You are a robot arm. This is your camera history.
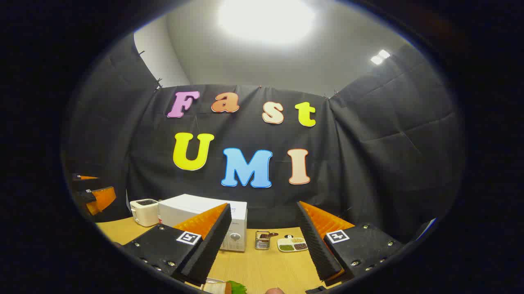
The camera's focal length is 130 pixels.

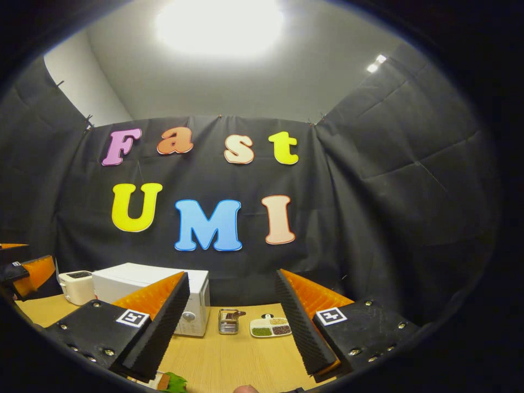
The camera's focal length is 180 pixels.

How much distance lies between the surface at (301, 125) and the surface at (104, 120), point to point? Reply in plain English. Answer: A straight line from the surface at (301, 125) to the surface at (104, 120) would be 247.5 cm long.
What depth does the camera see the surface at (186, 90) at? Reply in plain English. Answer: From the viewpoint of this photo, the surface at (186, 90) is 181.4 cm away.
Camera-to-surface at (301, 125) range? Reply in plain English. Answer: Measured from the camera, the surface at (301, 125) is 122.4 cm away.
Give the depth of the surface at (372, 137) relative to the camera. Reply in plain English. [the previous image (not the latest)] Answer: From the look of it, the surface at (372, 137) is 64.8 cm from the camera.
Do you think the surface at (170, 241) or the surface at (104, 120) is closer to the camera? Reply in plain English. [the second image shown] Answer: For the surface at (170, 241) versus the surface at (104, 120), closer to the camera is the surface at (170, 241).
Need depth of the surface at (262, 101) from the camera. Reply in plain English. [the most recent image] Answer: Measured from the camera, the surface at (262, 101) is 213.7 cm away.
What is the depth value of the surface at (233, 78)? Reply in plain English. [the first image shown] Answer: From the look of it, the surface at (233, 78) is 223.9 cm from the camera.
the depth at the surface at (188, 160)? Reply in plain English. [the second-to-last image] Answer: The depth of the surface at (188, 160) is 80.9 cm.
